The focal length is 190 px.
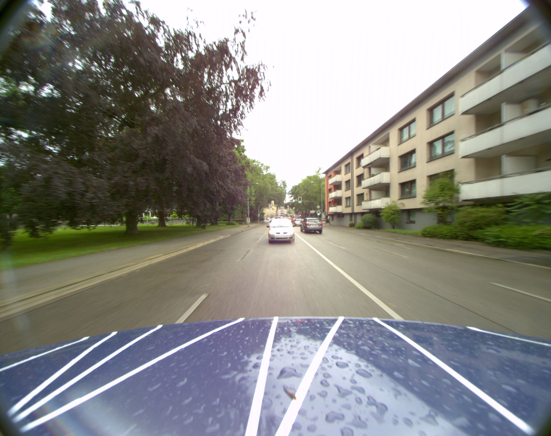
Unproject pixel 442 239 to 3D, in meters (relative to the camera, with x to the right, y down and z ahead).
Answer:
(11.14, 1.30, 12.98)

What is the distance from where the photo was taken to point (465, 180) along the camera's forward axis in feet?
42.8

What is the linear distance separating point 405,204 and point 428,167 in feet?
12.8

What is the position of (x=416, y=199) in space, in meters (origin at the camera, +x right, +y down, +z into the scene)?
(12.56, -1.87, 17.31)

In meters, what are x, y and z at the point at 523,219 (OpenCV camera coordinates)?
(13.28, -0.06, 10.43)

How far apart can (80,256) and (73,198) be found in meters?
3.28

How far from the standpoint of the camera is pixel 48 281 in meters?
5.10

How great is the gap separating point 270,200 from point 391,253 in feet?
181

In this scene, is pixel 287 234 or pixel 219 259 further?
pixel 287 234

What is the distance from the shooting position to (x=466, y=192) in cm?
1208

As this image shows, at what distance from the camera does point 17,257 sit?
7920mm

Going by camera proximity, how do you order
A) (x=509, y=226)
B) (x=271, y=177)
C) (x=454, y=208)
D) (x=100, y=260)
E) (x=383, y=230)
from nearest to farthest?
(x=100, y=260) → (x=509, y=226) → (x=454, y=208) → (x=383, y=230) → (x=271, y=177)

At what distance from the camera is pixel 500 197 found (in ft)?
33.8

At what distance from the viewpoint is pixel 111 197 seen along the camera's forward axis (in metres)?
9.85

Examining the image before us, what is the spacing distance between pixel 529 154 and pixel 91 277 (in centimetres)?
2041

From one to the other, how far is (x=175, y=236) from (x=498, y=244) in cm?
2113

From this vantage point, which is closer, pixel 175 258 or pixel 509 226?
pixel 175 258

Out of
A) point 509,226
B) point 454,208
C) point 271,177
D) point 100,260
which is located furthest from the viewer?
point 271,177

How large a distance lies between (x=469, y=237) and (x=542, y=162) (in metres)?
4.91

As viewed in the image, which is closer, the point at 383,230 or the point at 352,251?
the point at 352,251

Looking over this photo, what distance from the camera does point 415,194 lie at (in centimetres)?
1780

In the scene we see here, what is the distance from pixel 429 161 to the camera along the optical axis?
16.1m

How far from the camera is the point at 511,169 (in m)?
10.2
